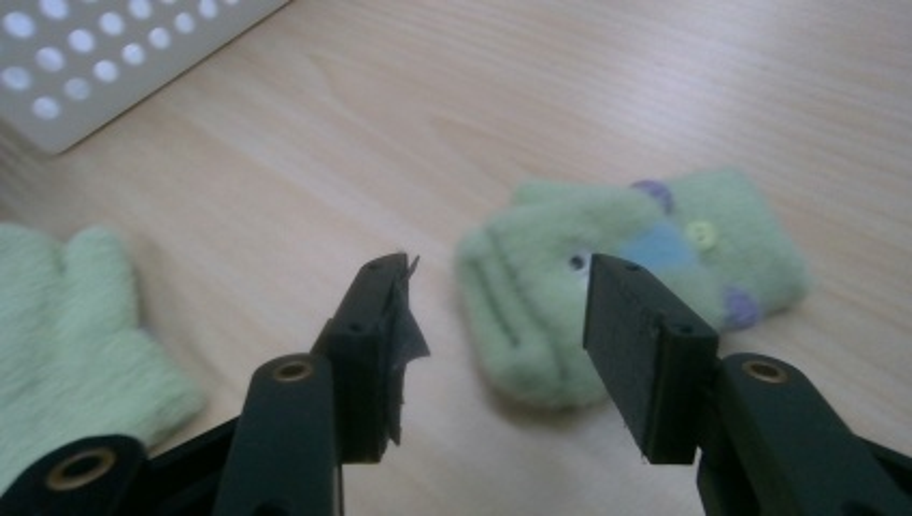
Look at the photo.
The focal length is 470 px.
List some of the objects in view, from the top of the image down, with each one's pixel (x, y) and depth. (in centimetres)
white perforated plastic basket: [67, 67], 20.4 cm
light green fuzzy sock: [713, 239], 15.9 cm
light green fuzzy sock: [76, 362], 14.6 cm

